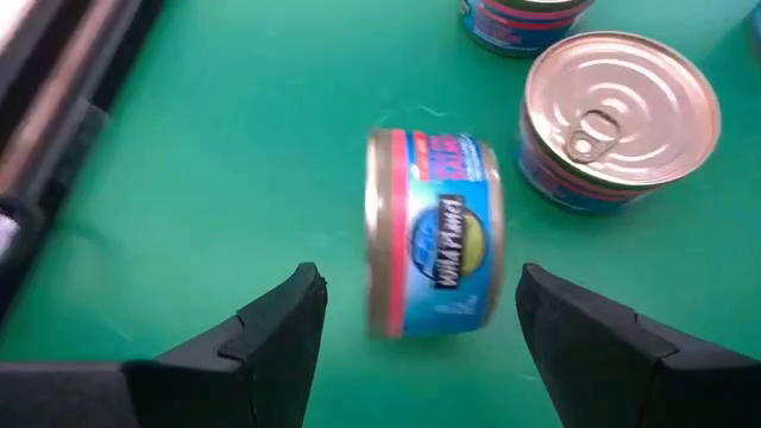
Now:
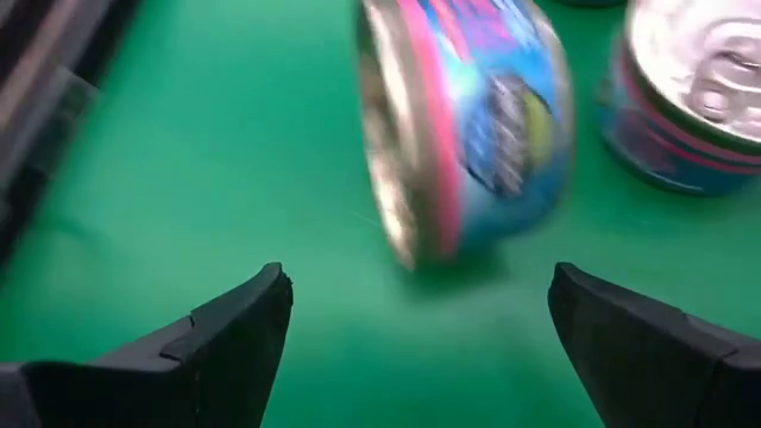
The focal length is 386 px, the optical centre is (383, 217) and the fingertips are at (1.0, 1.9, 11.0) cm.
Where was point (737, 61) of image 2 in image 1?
[602, 117]
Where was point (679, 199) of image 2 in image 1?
[575, 217]
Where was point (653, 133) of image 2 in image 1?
[547, 170]
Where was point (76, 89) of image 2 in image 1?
[93, 116]
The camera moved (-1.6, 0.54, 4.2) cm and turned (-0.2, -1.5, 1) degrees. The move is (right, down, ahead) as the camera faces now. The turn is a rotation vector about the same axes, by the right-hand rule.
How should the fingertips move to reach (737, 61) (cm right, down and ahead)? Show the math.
Match in image 1: (602, 117)
Lens distortion: small
Without the rotation = (602, 117) rotated by (0.2, 1.5, -1) degrees = (614, 110)
Shift in x = 614 − 737 = -123 px
Pixels from centre = 614 − 383 = 231 px
Depth = (focal length × move right − pixels from centre × move ahead) / shift = (386 × (-1.6) − 231 × 4.2) / (-123) = (-617.6 − 970.2) / (-123) = -1587.8 / (-123) = 12.9 cm
Right of the camera ≈ 12.0 cm
Down from the camera ≈ -5.3 cm
Offset = (right, down, depth) − fingertips = (12.0, -5.3, 12.9) − (1.0, 1.9, 11.0) = (11.0, -7.2, 1.9) cm
Between the fingers? no
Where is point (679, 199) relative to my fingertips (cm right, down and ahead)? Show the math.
Match in image 1: (575, 217)
Lens distortion: small
Without the rotation = (575, 217) rotated by (0.2, 1.5, -1) degrees = (588, 212)
Shift in x = 588 − 679 = -91 px
Pixels from centre = 588 − 383 = 205 px
Depth = (focal length × move right − pixels from centre × move ahead) / shift = (386 × (-1.6) − 205 × 4.2) / (-91) = (-617.6 − 861) / (-91) = -1478.6 / (-91) = 16.2 cm
Right of the camera ≈ 12.6 cm
Down from the camera ≈ -0.8 cm
Offset = (right, down, depth) − fingertips = (12.6, -0.8, 16.2) − (1.0, 1.9, 11.0) = (11.6, -2.7, 5.2) cm
Between the fingers? no
